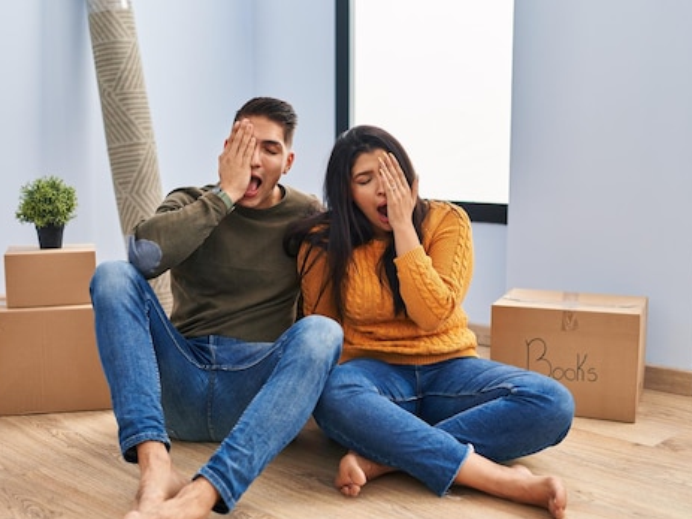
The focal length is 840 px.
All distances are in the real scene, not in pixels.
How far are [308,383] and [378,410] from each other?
6.3 inches

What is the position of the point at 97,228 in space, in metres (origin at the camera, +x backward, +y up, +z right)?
(-3.04, 0.11, -0.90)

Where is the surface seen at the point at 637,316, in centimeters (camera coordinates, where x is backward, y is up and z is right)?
(-212, -14, 72)

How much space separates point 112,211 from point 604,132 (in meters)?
1.72

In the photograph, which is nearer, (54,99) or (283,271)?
(283,271)

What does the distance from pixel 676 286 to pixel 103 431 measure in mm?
1593

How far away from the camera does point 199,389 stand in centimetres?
174

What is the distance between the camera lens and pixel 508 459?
70.6 inches

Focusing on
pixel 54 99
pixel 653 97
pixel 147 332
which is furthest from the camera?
pixel 54 99

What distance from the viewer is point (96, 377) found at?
7.12 ft

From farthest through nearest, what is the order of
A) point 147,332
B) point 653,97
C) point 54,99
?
1. point 54,99
2. point 653,97
3. point 147,332

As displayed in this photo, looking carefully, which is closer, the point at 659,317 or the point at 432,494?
the point at 432,494

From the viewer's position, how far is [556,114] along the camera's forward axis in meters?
2.59

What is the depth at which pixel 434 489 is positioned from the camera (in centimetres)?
159

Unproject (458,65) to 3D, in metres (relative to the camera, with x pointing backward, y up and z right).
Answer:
(-3.12, 0.71, 0.41)

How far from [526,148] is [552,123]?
0.11 meters

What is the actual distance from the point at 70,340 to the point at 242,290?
586mm

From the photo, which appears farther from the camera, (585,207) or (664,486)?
(585,207)

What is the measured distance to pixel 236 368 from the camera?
1.72m

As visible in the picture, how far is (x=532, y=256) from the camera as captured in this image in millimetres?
2686

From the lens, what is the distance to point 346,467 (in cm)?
162

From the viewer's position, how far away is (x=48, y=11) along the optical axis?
2869 mm

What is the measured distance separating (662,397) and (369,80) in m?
1.70
